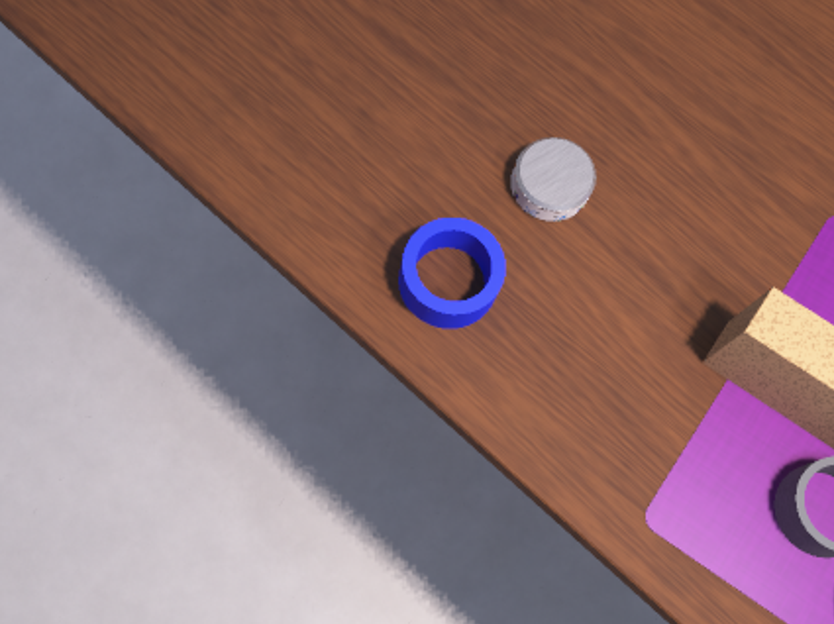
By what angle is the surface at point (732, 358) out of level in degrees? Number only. 90
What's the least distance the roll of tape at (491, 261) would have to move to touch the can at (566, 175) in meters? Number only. 0.063
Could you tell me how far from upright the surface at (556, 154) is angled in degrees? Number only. 90
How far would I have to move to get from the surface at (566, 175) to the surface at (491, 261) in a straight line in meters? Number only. 0.133
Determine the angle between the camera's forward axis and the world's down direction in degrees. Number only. 19
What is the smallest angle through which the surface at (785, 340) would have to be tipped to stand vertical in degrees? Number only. 90
